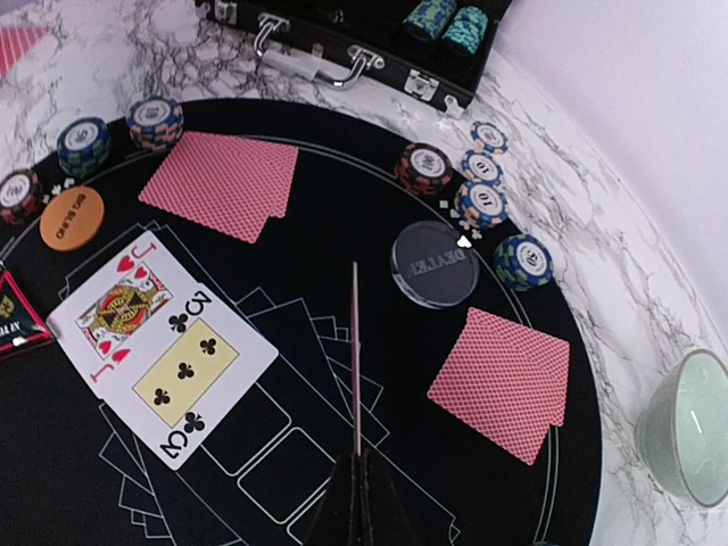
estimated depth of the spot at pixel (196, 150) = 10.1 in.
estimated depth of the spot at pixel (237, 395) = 7.7 in.
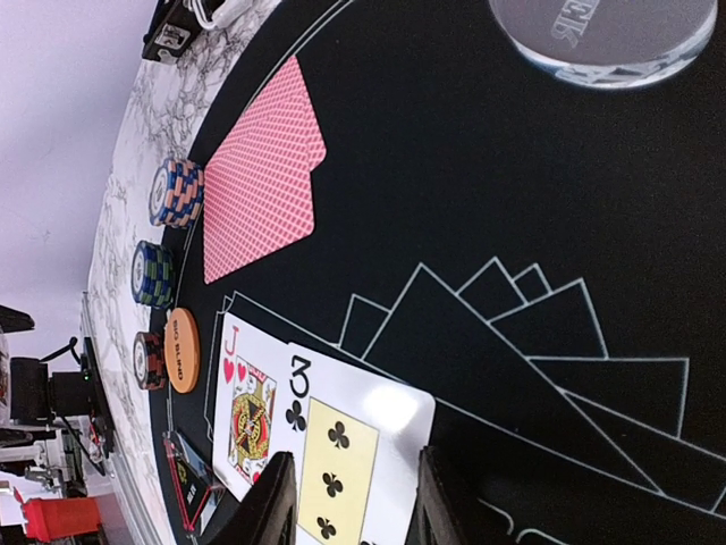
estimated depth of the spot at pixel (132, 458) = 12.4 in.
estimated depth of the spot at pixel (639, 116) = 2.5 in.
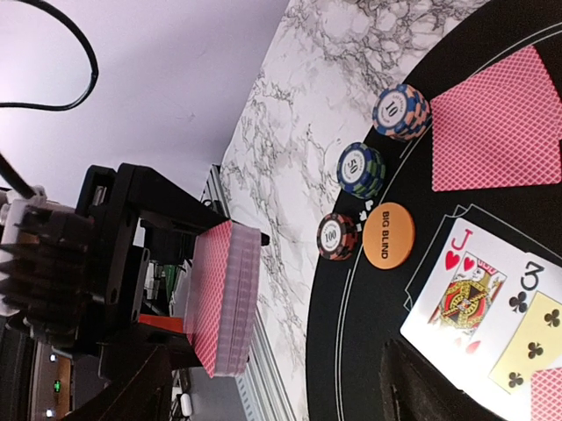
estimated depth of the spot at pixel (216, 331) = 4.3 in.
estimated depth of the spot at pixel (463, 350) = 5.6 in.
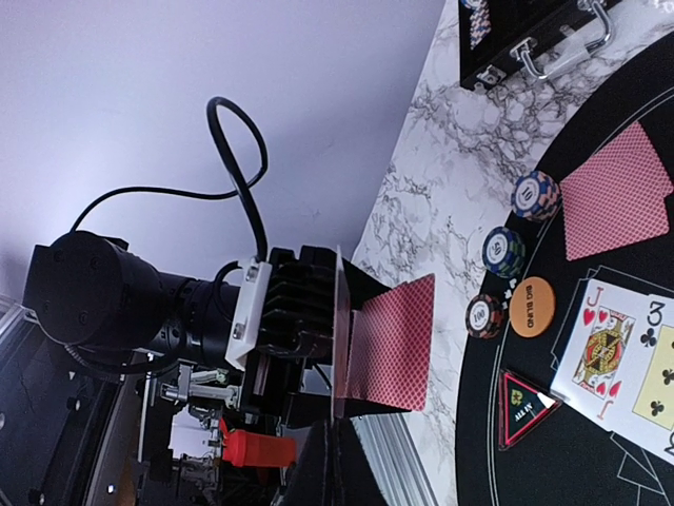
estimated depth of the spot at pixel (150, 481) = 105.6 in.
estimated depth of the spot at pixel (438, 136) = 18.7 in.
